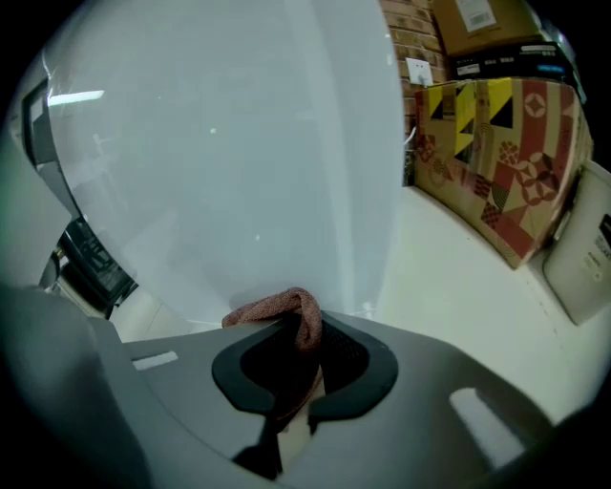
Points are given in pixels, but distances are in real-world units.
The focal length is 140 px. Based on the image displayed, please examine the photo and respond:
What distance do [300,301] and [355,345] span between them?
0.045m

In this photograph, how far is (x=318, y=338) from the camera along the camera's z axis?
8.4 cm

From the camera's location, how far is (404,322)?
155 millimetres

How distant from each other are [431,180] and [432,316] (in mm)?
385

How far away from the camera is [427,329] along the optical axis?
0.441 feet

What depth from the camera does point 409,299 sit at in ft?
0.575

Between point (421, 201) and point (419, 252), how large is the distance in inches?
8.34

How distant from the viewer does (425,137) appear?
0.935 feet

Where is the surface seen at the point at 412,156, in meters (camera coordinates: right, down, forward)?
(0.335, -0.270, 0.361)

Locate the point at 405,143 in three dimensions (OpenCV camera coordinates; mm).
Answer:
(302, -301, 347)

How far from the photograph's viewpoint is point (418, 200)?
35.1 cm

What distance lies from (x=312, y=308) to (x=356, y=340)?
35 mm

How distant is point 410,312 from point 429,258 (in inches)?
4.45

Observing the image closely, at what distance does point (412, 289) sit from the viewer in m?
0.183

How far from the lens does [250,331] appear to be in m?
0.069

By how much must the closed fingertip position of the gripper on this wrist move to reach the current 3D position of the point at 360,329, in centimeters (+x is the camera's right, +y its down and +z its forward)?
(3.7, -0.2, -3.4)

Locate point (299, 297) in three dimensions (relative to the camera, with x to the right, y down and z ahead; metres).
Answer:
(-0.006, 0.038, 0.094)

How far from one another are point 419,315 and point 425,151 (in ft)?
1.431

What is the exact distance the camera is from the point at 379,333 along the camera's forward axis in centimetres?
6.8
